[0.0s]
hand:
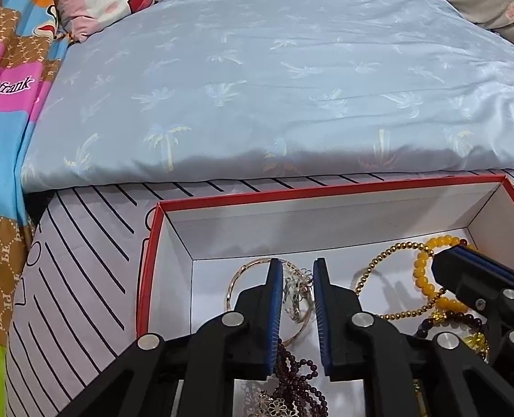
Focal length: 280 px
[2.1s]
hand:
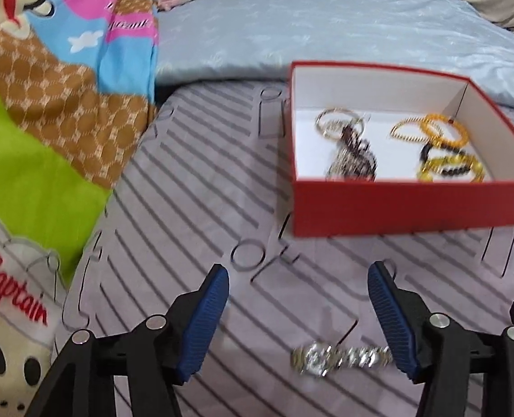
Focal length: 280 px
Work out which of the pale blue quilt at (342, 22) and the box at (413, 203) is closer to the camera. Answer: the box
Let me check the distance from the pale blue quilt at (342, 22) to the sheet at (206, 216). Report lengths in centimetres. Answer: ~47.5 cm
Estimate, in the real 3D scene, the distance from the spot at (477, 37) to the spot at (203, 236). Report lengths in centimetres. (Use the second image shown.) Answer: ~82.8 cm
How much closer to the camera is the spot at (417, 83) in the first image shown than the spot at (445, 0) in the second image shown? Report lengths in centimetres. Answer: 39.5 cm
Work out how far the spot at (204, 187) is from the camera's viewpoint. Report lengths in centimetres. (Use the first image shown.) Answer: ~22.9 cm
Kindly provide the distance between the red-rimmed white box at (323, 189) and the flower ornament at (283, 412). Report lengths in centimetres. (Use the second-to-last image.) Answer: ~12.5 cm
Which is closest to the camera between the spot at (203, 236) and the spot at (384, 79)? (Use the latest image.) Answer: the spot at (203, 236)
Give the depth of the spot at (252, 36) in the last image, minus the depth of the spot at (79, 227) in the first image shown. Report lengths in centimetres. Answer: 18.6 cm
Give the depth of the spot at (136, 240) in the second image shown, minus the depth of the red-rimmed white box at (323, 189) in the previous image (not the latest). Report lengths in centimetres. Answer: 7.8 cm
